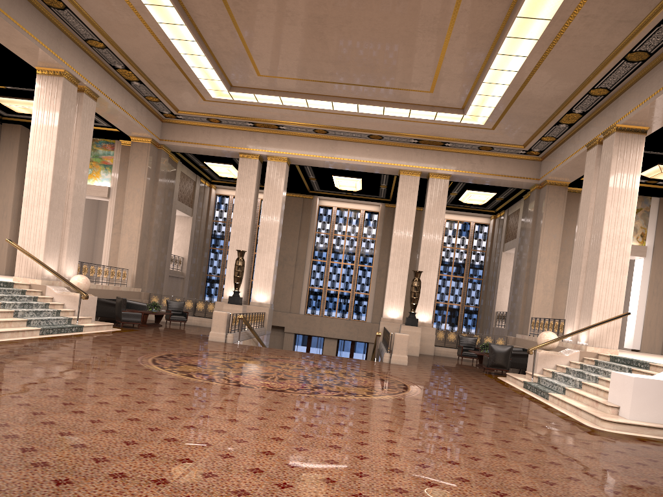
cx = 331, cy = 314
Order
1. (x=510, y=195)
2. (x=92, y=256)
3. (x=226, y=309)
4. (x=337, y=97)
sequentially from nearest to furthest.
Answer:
(x=337, y=97)
(x=226, y=309)
(x=510, y=195)
(x=92, y=256)

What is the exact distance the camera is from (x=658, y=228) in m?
19.6

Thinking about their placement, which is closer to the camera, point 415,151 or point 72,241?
point 72,241

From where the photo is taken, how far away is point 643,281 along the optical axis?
19705 mm

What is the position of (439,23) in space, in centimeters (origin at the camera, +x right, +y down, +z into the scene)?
(226, -605, 1189)

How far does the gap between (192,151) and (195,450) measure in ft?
59.7

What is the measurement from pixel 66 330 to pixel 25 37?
21.2 feet

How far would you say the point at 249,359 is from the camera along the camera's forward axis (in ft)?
39.6

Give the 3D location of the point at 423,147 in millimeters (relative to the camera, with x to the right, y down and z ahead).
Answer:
(3217, -5816, 19888)

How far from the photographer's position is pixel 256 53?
14.4 metres

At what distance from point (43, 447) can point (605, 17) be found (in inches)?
461

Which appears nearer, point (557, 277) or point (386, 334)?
point (386, 334)

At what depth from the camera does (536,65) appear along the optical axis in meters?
13.0

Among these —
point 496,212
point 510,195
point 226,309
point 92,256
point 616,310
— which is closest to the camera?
point 616,310

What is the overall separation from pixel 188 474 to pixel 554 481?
327cm

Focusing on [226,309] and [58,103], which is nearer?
[58,103]

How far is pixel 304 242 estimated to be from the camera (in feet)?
89.0

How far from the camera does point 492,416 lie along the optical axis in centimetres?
844

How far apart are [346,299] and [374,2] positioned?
677 inches

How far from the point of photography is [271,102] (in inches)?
693

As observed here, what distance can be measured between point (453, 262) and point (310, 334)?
301 inches

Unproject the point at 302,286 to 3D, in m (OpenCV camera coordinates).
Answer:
(-1.37, -1.32, 27.20)

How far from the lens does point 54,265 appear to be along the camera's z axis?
48.6 feet
